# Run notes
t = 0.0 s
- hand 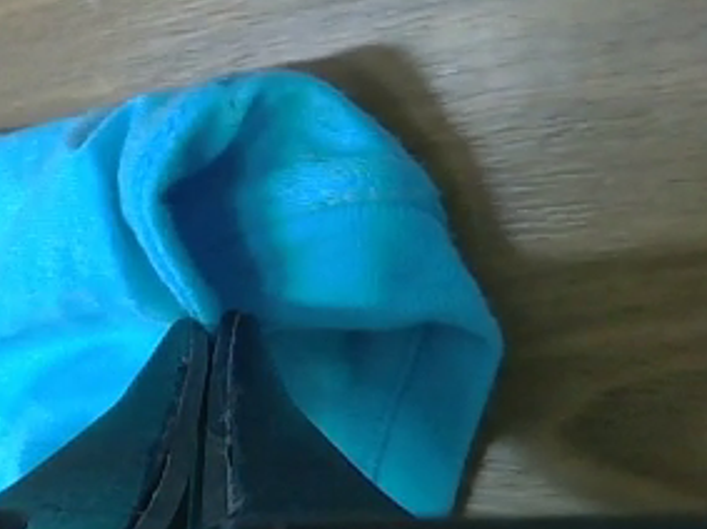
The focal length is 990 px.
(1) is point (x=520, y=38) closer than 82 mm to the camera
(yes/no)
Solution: No.
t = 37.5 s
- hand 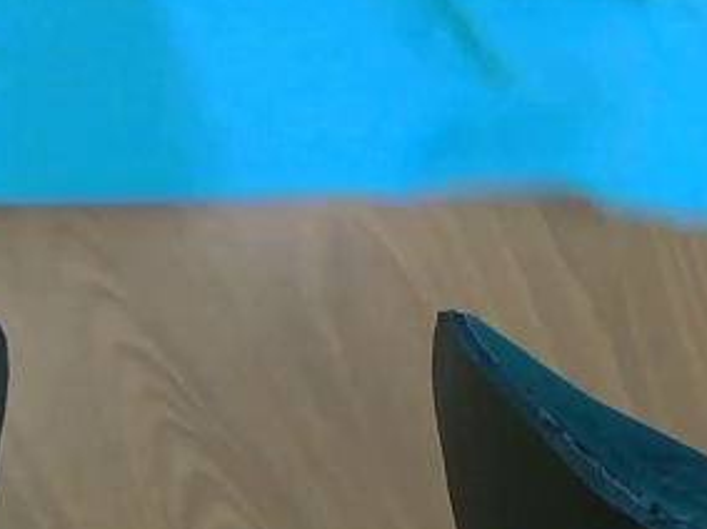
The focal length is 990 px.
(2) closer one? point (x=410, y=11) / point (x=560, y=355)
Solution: point (x=410, y=11)
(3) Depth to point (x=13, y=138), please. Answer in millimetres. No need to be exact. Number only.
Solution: 237
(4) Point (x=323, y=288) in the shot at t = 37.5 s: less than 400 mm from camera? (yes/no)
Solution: Yes.
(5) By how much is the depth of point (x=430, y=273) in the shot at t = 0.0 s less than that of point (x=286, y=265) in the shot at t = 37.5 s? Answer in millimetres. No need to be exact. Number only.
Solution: 134
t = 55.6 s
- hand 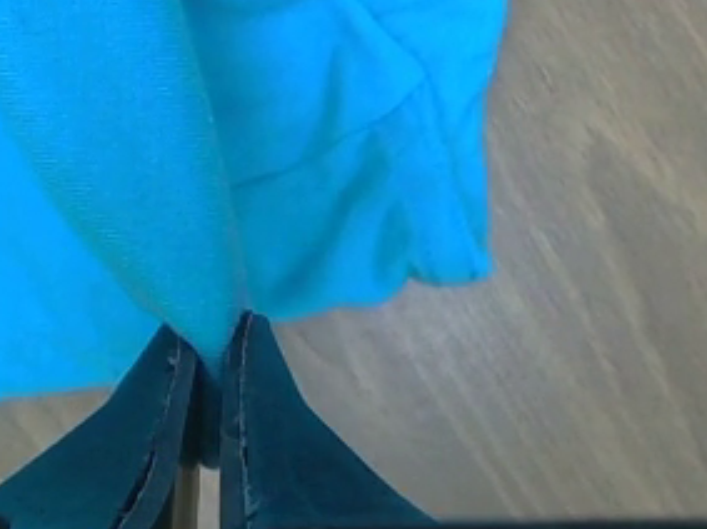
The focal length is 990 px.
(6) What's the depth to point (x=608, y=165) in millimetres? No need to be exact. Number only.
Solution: 221
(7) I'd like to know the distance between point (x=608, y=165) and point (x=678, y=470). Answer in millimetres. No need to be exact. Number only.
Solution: 76
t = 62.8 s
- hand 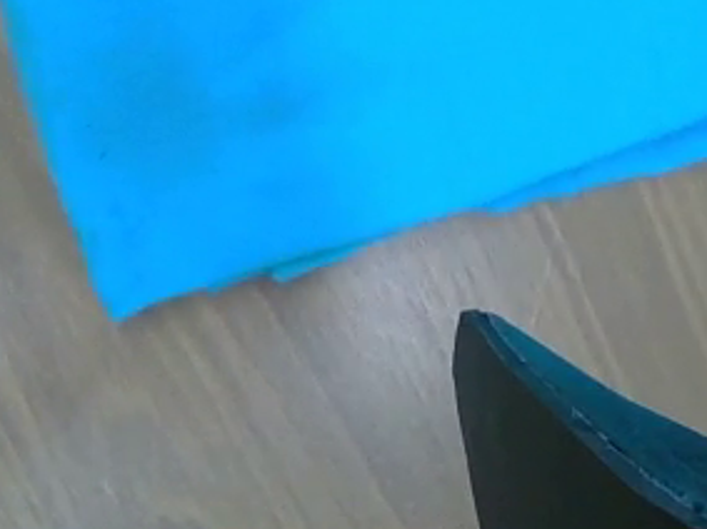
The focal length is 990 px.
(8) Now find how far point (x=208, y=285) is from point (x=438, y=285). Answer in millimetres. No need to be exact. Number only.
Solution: 63
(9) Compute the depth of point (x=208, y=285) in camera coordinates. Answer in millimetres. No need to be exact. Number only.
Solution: 240
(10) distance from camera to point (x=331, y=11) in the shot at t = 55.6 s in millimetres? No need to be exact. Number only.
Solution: 193
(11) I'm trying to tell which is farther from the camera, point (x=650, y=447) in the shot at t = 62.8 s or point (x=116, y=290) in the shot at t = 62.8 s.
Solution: point (x=116, y=290) in the shot at t = 62.8 s
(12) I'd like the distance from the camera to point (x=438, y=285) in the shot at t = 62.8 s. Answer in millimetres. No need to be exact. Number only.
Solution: 266
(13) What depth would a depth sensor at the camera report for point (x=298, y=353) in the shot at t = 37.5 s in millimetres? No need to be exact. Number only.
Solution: 281
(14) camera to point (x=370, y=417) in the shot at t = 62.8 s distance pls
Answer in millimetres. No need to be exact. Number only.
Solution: 270
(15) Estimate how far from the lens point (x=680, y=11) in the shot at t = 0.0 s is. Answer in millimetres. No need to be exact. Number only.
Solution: 119
